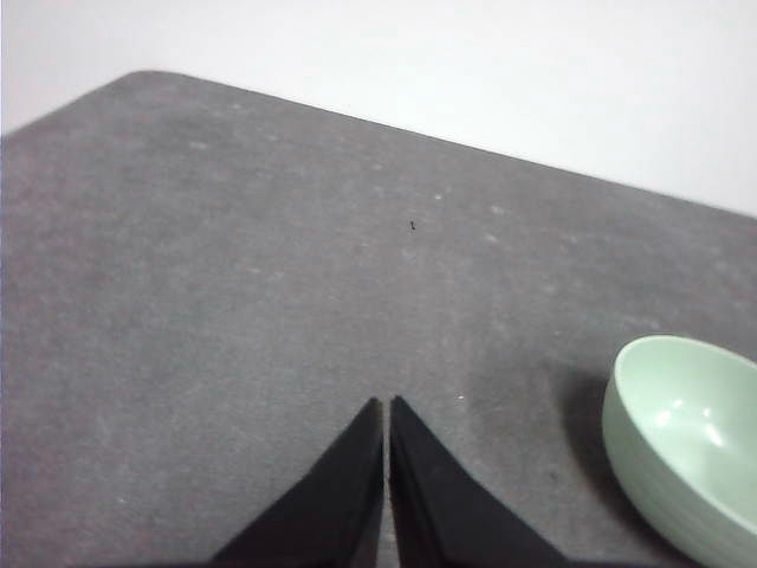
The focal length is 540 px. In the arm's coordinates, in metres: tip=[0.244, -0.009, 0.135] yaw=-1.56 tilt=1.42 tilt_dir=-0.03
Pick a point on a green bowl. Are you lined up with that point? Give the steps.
Green bowl: pixel (693, 444)
Spot straight below the gripper: below the picture
Gap right in the picture: about 0.203 m
Gap up in the picture: about 0.130 m
Picture right, in the arm's axes = (cos(yaw), sin(yaw)) = (cos(-1.56), sin(-1.56)) = (0.011, -1.000)
Picture up, in the arm's axes = (-sin(yaw), cos(yaw)) = (1.000, 0.011)
Move = gap right * picture right + gap up * picture up = 0.203 * (0.011, -1.000) + 0.130 * (1.000, 0.011) = (0.132, -0.202) m
New position = tip + move = (0.244, -0.009) + (0.132, -0.202) = (0.376, -0.211) m
Distance to move = sqrt(0.132^2 + (-0.202)^2) = 0.241 m
Lined up (within 0.02 m)? 0.241 >= 0.02, so no
